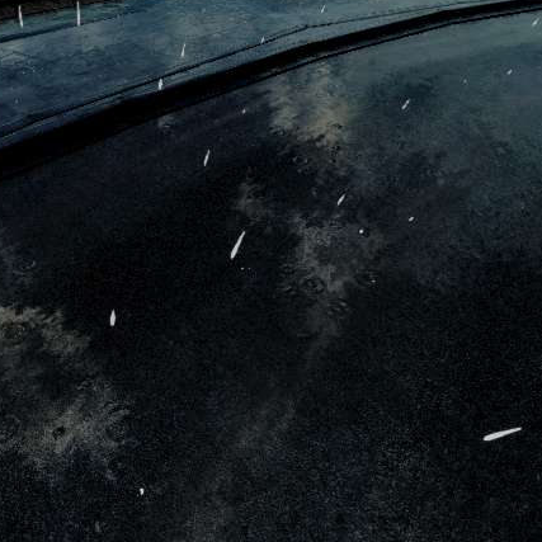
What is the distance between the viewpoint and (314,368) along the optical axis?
3.53m

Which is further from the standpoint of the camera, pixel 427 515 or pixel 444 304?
pixel 444 304

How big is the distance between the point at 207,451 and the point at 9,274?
9.82ft

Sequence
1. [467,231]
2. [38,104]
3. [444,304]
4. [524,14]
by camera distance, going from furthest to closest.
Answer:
[524,14], [38,104], [467,231], [444,304]

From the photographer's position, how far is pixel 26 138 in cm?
598

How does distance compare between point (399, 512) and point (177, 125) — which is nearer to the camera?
point (399, 512)

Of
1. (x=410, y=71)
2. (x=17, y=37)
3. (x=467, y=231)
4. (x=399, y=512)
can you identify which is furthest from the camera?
(x=17, y=37)

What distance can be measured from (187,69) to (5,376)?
24.2 ft

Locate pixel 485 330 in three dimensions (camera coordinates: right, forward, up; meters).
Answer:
(1.95, 3.98, -0.56)

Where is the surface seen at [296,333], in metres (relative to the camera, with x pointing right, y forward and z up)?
(0.22, 3.81, -0.59)

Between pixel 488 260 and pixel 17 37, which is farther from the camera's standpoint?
pixel 17 37

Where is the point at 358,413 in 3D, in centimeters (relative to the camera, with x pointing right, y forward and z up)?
(67, 325, -113)

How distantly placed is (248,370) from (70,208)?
3392mm

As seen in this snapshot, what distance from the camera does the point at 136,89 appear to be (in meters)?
7.66

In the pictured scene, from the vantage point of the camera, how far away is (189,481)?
2.75 metres

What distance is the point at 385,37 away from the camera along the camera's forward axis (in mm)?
11339

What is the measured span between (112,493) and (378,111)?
292 inches

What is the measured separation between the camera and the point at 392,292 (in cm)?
429

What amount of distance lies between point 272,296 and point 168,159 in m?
3.27

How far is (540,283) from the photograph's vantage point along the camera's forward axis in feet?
14.8

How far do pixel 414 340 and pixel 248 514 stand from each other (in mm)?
2116

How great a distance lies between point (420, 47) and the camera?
35.7 ft

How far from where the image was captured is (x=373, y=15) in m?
12.1
